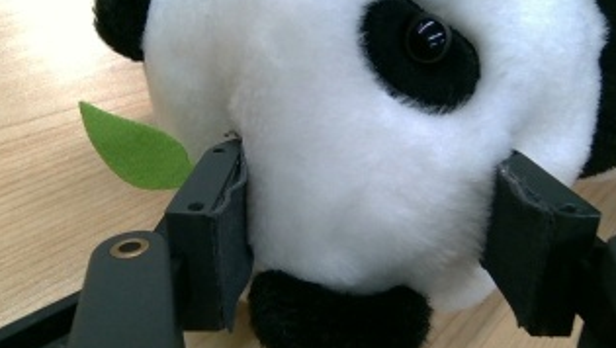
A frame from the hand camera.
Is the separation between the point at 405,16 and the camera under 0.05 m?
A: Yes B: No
B
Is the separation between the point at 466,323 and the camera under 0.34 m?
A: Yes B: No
A
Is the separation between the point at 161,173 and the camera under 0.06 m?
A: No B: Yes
A
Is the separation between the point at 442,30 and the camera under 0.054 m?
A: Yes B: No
B
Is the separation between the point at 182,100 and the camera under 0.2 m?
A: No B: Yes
B
